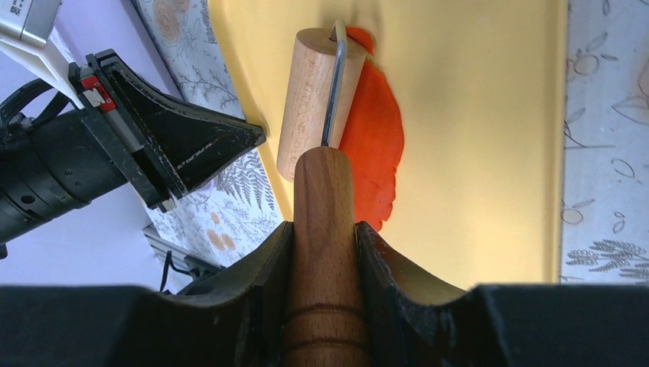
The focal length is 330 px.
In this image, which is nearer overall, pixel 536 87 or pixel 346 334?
pixel 346 334

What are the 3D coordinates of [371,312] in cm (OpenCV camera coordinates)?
(1.4, 4.0, 10.4)

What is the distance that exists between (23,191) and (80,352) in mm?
224

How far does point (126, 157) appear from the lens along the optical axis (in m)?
0.203

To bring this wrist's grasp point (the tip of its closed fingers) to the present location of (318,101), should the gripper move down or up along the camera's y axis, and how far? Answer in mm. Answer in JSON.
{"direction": "up", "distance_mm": 66}

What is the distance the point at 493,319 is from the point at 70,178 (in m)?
0.242

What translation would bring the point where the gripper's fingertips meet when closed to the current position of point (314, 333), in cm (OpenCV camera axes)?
(-0.3, 2.4, -5.4)

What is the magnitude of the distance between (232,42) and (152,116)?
9.3 centimetres

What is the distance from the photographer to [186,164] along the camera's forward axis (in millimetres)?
242

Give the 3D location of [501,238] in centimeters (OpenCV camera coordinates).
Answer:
(10.5, 3.1, 19.8)

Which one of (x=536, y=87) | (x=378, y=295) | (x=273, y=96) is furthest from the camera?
(x=273, y=96)

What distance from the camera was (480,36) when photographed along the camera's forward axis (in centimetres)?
15.5

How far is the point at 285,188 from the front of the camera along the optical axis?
31.5 centimetres

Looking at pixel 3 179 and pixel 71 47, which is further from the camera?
pixel 71 47

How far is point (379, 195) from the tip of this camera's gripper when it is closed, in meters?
0.096

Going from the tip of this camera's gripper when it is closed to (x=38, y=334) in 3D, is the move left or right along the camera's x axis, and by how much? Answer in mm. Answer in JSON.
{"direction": "left", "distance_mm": 27}

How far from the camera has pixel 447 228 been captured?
220 millimetres

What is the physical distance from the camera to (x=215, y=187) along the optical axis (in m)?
0.412

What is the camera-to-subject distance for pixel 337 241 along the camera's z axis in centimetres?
11.9

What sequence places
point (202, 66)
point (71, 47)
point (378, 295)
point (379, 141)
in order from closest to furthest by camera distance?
point (378, 295) < point (379, 141) < point (202, 66) < point (71, 47)

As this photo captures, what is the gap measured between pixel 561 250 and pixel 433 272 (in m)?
0.087

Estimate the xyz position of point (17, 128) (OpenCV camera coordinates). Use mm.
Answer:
(-183, -35, 193)

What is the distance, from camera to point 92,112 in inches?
7.25

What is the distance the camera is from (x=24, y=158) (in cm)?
19.0

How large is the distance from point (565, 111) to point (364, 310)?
0.423 ft

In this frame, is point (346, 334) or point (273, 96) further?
point (273, 96)

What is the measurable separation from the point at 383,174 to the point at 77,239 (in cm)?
70.6
